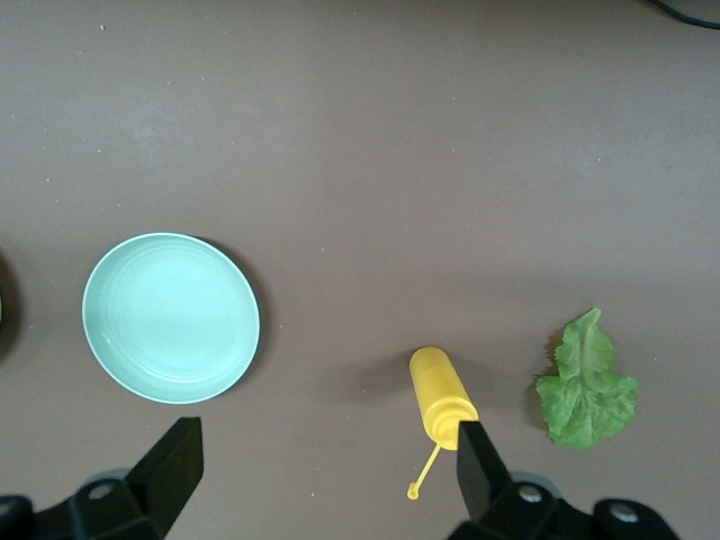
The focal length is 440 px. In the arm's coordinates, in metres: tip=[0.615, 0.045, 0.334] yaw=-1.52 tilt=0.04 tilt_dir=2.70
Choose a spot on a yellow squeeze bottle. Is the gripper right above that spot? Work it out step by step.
Yellow squeeze bottle: pixel (440, 394)
Going straight down, the gripper lands at: (356, 278)
Error right in the image ≈ 0.078 m
Error up in the image ≈ -0.086 m
Image right, in the arm's axes = (cos(yaw), sin(yaw)) = (cos(-1.52), sin(-1.52)) = (0.051, -0.999)
Image up, in the arm's axes = (-sin(yaw), cos(yaw)) = (0.999, 0.051)
Move = error right × image right + error up × image up = 0.078 × (0.051, -0.999) + (-0.086) × (0.999, 0.051) = (-0.082, -0.082) m
Target = tip + move = (0.615, 0.045) + (-0.082, -0.082) = (0.533, -0.037) m
Distance to move = √((-0.082)² + (-0.082)²) = 0.116 m
Lined up (within 0.02 m)? 0.116 ≥ 0.02, so no
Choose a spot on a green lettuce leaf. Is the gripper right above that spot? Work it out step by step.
Green lettuce leaf: pixel (586, 388)
Going straight down, the gripper lands at: (356, 278)
Error right in the image ≈ 0.269 m
Error up in the image ≈ -0.132 m
Image right, in the arm's axes = (cos(yaw), sin(yaw)) = (cos(-1.52), sin(-1.52)) = (0.051, -0.999)
Image up, in the arm's axes = (-sin(yaw), cos(yaw)) = (0.999, 0.051)
Move = error right × image right + error up × image up = 0.269 × (0.051, -0.999) + (-0.132) × (0.999, 0.051) = (-0.118, -0.275) m
Target = tip + move = (0.615, 0.045) + (-0.118, -0.275) = (0.497, -0.230) m
Distance to move = √((-0.118)² + (-0.275)²) = 0.299 m
Lined up (within 0.02 m)? 0.299 ≥ 0.02, so no
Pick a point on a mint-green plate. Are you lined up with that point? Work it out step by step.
Mint-green plate: pixel (170, 316)
Going straight down, the gripper lands at: (356, 278)
Error right in the image ≈ -0.215 m
Error up in the image ≈ -0.043 m
Image right, in the arm's axes = (cos(yaw), sin(yaw)) = (cos(-1.52), sin(-1.52)) = (0.051, -0.999)
Image up, in the arm's axes = (-sin(yaw), cos(yaw)) = (0.999, 0.051)
Move = error right × image right + error up × image up = -0.215 × (0.051, -0.999) + (-0.043) × (0.999, 0.051) = (-0.054, 0.213) m
Target = tip + move = (0.615, 0.045) + (-0.054, 0.213) = (0.561, 0.258) m
Distance to move = √((-0.054)² + 0.213²) = 0.220 m
Lined up (within 0.02 m)? 0.220 ≥ 0.02, so no
